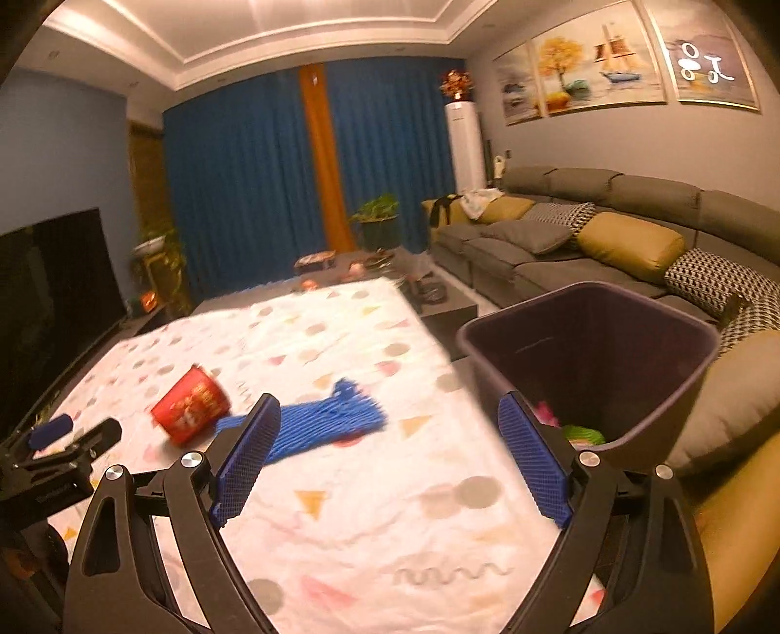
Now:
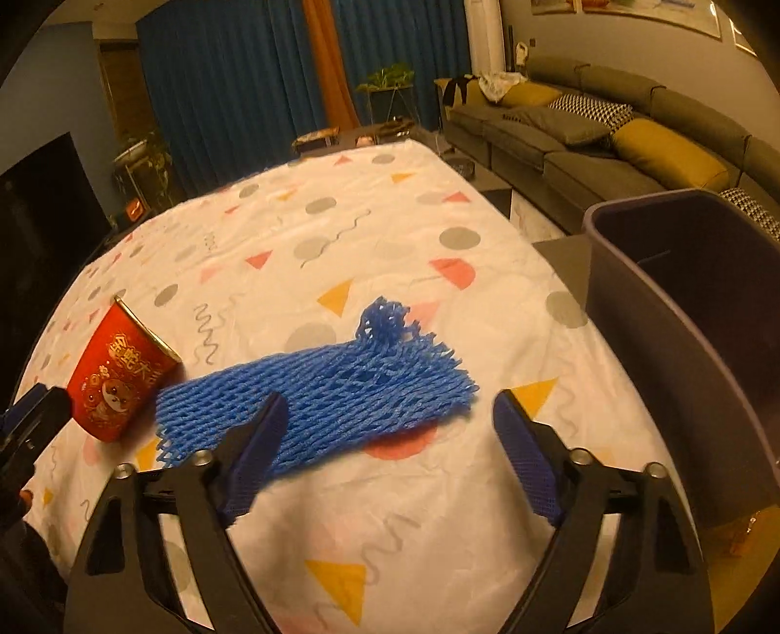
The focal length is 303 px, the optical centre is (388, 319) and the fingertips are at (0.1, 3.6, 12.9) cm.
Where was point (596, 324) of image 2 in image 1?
[468, 390]
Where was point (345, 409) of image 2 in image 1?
[321, 425]
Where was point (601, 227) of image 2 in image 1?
[473, 336]
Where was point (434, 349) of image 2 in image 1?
[369, 402]
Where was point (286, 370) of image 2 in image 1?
[293, 411]
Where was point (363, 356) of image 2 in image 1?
[332, 404]
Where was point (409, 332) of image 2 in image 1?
[357, 394]
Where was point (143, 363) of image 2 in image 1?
[213, 401]
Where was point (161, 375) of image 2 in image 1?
[220, 410]
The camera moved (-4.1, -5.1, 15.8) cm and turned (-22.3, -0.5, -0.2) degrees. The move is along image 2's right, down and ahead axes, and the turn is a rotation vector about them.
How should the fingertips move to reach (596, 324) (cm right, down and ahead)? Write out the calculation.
In image 1: (468, 390)
Lens distortion: too large to triangulate
Depth ≈ 16.6 cm
Right of the camera ≈ 13.8 cm
Down from the camera ≈ 0.3 cm
From the fingertips = (right, down, depth) - fingertips = (13.8, 0.3, 16.6) - (0.1, 3.6, 12.9) = (13.7, -3.3, 3.7) cm
Between the fingers? no
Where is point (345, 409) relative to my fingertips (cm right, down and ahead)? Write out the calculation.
In image 1: (321, 425)
Lens distortion: small
Corrected for the turn = (321, 425) rotated by (22.3, 0.5, 0.2) degrees = (327, 303)
Parallax in y = 303 - 409 = -106 px
Pixels from centre = 303 - 319 = -16 px
Depth = (focal length * move down - pixels from centre * move ahead) / parallax = (303 * (-5.1) - (-16) * 15.8) / (-106) = (-1545.3 - (-252.8)) / (-106) = -1292.5 / (-106) = 12.2 cm
Right of the camera ≈ -1.8 cm
Down from the camera ≈ 3.8 cm
From the fingertips = (right, down, depth) - fingertips = (-1.8, 3.8, 12.2) - (0.1, 3.6, 12.9) = (-1.9, 0.2, -0.7) cm
Between the fingers? yes
